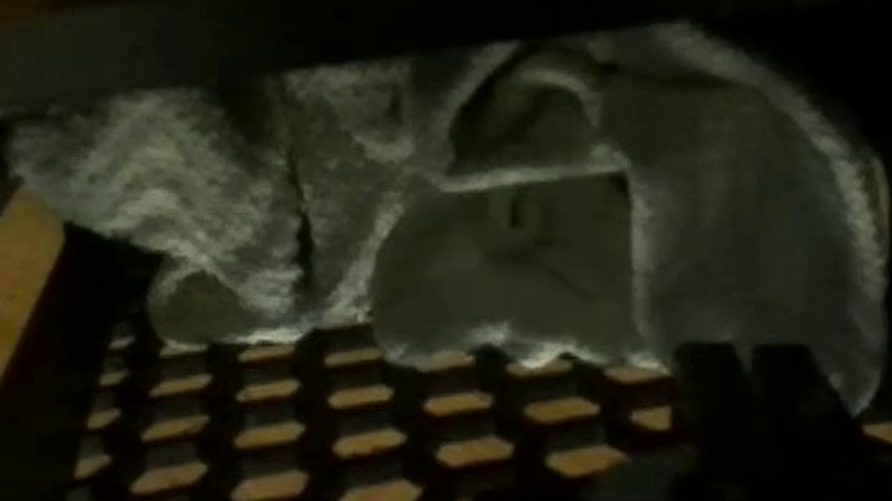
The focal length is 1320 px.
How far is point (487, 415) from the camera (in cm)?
20.5
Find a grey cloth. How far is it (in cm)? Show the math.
Position in the image: (750, 217)
Edge pixels: (4, 143), (888, 228)
Size in the image = √((888 - 4)² + (228 - 143)²) = 888 px
True size ≈ 12.6 cm
Distance from the camera = focal length × true size / size in the image = 1320 × 12.6 / 888 = 18.7 cm
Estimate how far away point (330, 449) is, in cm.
19.5
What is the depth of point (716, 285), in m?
0.20
